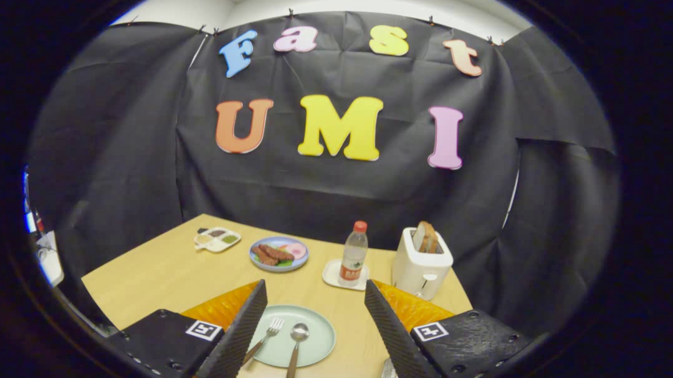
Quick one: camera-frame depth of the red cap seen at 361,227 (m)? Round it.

0.47 metres

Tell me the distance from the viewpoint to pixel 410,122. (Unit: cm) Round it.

77 centimetres

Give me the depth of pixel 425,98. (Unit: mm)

742 millimetres

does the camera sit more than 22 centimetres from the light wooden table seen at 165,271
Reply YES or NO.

YES

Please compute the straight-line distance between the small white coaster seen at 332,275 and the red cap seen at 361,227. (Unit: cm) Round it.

23 centimetres

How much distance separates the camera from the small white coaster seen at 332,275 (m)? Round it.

0.56 metres

